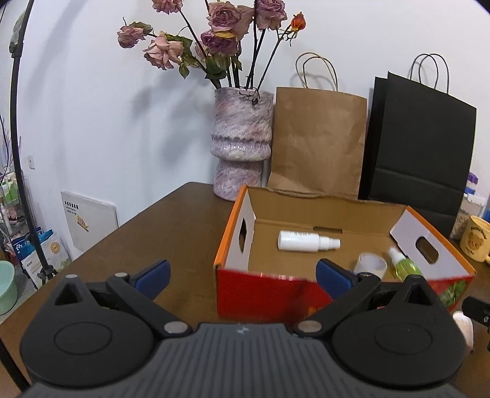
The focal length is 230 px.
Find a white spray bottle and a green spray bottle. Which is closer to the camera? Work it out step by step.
White spray bottle: pixel (306, 241), depth ≈ 32.2 cm
Green spray bottle: pixel (403, 266), depth ≈ 26.2 cm
Depths: 26.2 < 32.2
Answer: green spray bottle
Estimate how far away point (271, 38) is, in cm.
44.3
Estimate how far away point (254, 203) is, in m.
0.399
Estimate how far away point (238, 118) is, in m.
0.417
